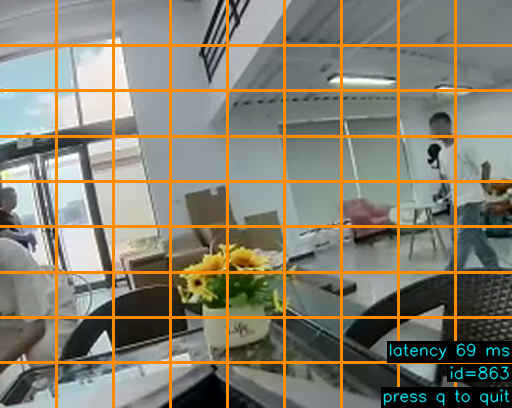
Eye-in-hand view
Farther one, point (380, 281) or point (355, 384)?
point (380, 281)
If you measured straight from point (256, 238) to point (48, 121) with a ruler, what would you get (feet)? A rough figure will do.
12 feet
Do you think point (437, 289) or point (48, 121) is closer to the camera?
point (437, 289)
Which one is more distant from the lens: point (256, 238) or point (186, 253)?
point (256, 238)
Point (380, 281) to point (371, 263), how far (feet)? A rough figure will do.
2 feet
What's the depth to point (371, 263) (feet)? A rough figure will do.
12 feet
